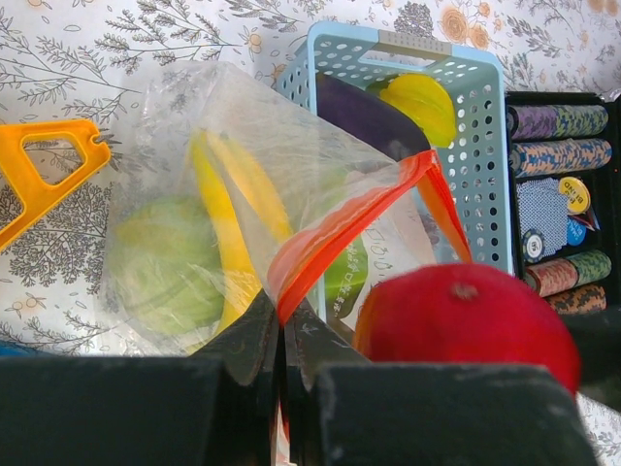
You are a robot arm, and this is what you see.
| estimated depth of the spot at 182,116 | 35 cm |
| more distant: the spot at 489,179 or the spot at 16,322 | The spot at 489,179 |
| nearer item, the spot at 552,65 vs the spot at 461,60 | The spot at 461,60 |
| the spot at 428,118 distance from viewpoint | 41 cm |
